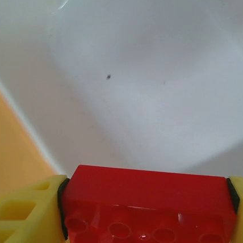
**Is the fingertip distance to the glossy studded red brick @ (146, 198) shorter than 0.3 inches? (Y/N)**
N

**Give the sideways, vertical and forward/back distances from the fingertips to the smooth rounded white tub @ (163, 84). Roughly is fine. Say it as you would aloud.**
right by zero inches, up by zero inches, forward by four inches

